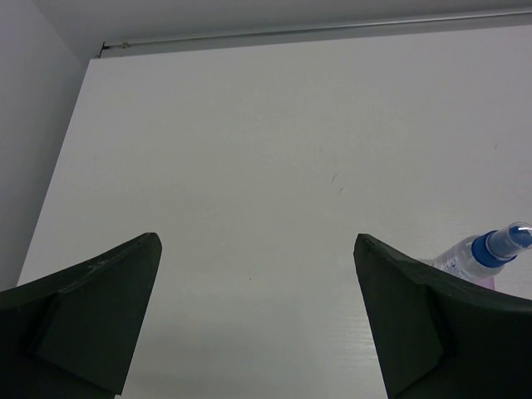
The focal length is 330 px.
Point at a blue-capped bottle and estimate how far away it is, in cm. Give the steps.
Position in the image: (479, 257)
Edge pixels: (477, 235), (493, 275)
Span in the image = √((493 − 477)² + (275 − 235)²) = 43 px
Physical span ≈ 3.0 cm
Distance from the camera = focal length × physical span / span in the image = 330 × 3.0 / 43 = 23.0 cm
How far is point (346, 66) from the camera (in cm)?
42.3
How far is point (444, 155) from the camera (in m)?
0.354
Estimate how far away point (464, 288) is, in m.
0.082
